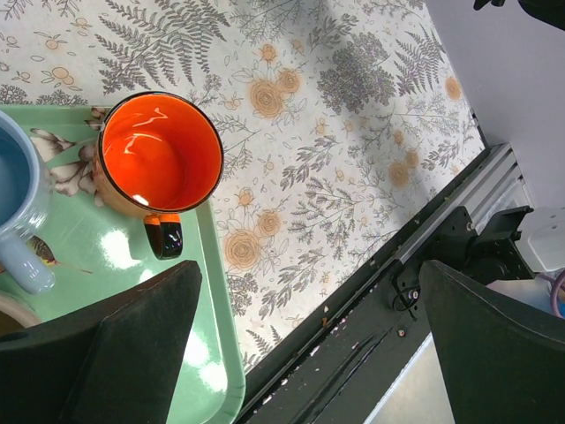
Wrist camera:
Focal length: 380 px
Input: Which horizontal direction must the green tray seen at (x=96, y=252) itself travel to be centred in the picture?
Output: Right.
Input: Does a forward move of 4cm leave the gripper's fingertips short of the handle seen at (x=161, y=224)?
Output: Yes.
Input: gripper moves left: farther from the handle?
Output: No.
Input: Quick check: if the gripper pushes 20cm straight ahead, do the fingertips go beyond the green tray seen at (x=96, y=252)?
Output: Yes.
